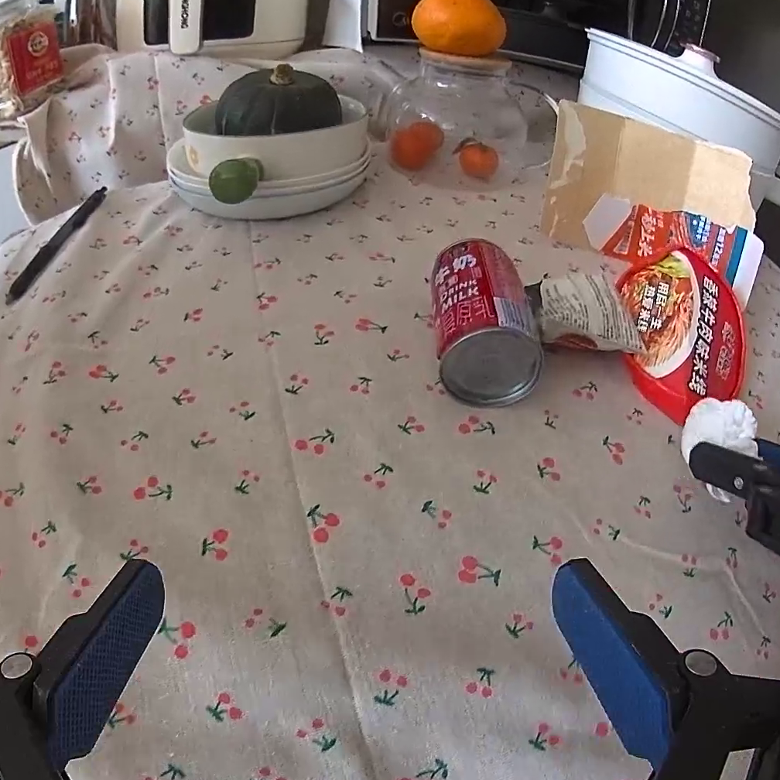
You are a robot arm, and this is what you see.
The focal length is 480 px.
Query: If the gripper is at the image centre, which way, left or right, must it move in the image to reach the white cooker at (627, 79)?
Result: Right.
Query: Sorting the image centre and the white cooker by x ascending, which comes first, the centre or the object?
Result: The centre.
